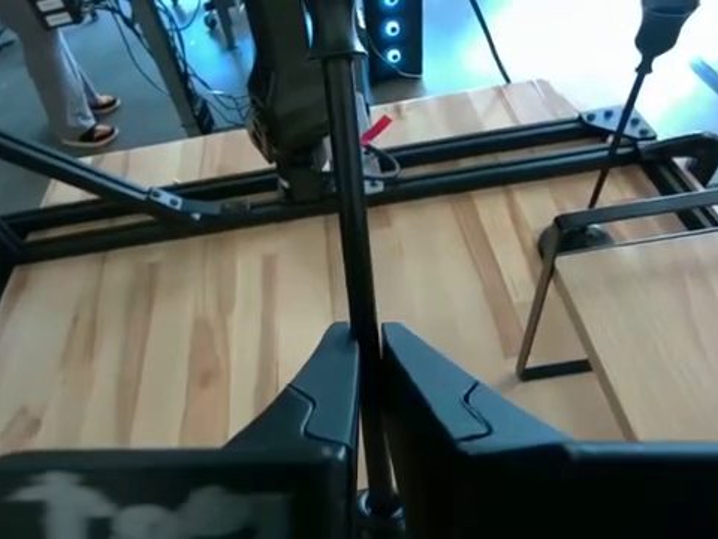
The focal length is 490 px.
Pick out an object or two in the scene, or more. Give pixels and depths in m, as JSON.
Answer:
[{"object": "stem", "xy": [347, 180], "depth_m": 0.093}]

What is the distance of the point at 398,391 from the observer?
8.8cm

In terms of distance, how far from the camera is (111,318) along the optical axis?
1.629 ft

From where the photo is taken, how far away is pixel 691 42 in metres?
2.210

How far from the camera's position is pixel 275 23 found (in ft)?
1.262

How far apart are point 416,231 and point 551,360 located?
0.188 metres

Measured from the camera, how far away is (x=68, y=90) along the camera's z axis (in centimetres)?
184.9

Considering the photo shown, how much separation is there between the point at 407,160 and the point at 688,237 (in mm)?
325

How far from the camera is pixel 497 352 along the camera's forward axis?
0.431 m

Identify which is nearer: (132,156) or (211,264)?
(211,264)

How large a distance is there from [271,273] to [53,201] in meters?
0.331

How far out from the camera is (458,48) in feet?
7.611

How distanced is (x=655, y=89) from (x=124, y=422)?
2.322m

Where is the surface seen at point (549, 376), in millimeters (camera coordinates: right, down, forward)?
(158, 89, 412)

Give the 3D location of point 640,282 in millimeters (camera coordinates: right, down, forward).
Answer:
(161, 7, 286)

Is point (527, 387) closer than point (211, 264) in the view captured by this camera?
Yes

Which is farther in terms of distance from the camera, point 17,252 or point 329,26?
point 17,252

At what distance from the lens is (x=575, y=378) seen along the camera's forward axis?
1.345ft
